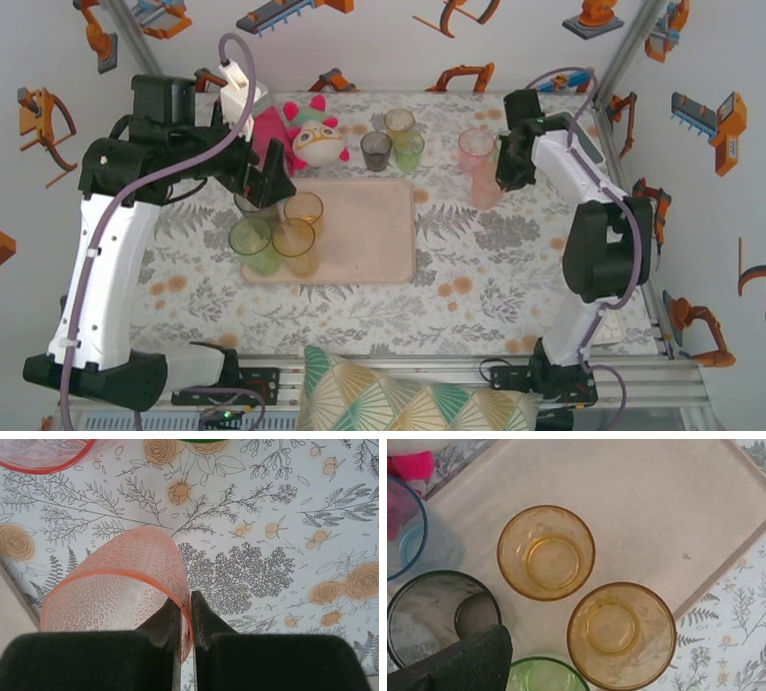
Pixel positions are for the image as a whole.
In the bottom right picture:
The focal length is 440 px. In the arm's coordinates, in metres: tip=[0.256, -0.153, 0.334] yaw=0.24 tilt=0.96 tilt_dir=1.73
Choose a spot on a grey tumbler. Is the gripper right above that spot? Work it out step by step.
Grey tumbler: pixel (441, 618)
Where the gripper would land: (611, 623)
Error right in the picture ≈ -0.164 m
Error up in the picture ≈ 0.004 m
Picture right, in the arm's axes = (cos(yaw), sin(yaw)) = (cos(0.24), sin(0.24)) = (0.971, 0.238)
Picture up, in the arm's axes = (-sin(yaw), cos(yaw)) = (-0.238, 0.971)
Move = error right × picture right + error up × picture up = -0.164 × (0.971, 0.238) + 0.004 × (-0.238, 0.971) = (-0.160, -0.035) m
New position = tip + move = (0.256, -0.153) + (-0.160, -0.035) = (0.096, -0.188) m
Length of the move = √((-0.160)² + (-0.035)²) = 0.164 m
Lined up (within 0.02 m)? 0.164 ≥ 0.02, so no
